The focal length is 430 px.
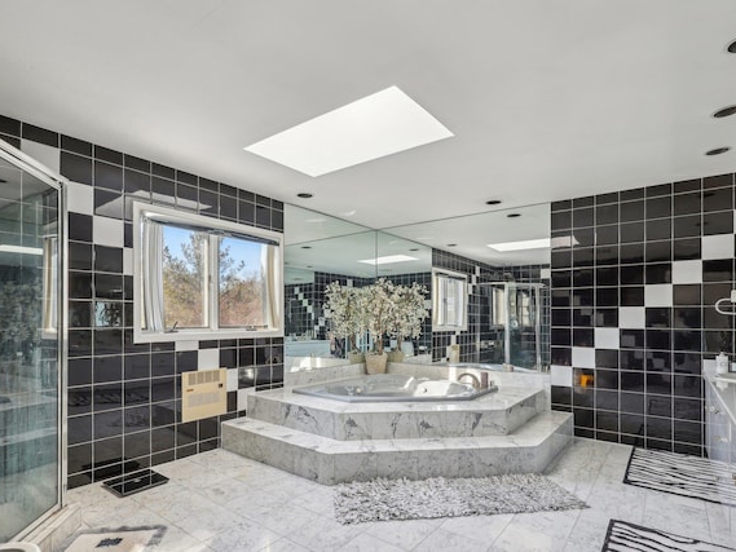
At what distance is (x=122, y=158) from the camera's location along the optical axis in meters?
3.10

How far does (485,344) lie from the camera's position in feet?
15.5

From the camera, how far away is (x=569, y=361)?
421 cm

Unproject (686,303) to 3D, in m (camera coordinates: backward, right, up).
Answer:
(-3.66, 2.65, -0.23)

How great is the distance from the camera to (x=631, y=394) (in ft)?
12.7

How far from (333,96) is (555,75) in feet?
3.63

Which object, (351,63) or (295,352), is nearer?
(351,63)

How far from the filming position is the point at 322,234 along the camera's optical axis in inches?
193

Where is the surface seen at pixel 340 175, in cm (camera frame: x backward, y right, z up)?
(-353, -23, 83)

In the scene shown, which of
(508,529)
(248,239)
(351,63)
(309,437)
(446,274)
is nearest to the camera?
(351,63)

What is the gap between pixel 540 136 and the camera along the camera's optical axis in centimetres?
279

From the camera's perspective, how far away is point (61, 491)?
2.32 m

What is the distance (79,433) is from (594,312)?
4276mm

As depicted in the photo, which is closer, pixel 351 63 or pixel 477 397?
pixel 351 63

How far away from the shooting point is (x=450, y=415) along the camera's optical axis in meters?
3.26

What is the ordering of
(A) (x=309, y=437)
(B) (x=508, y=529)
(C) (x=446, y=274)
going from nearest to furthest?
(B) (x=508, y=529)
(A) (x=309, y=437)
(C) (x=446, y=274)

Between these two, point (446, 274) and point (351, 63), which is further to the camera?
point (446, 274)

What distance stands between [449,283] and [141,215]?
334 centimetres

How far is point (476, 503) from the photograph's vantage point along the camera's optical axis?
264 centimetres

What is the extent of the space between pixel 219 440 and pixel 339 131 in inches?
108

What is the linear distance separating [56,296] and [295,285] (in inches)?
93.7

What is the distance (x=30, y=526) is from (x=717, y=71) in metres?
3.95

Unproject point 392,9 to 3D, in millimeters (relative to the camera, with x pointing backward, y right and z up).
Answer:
(-1642, 92, 1013)
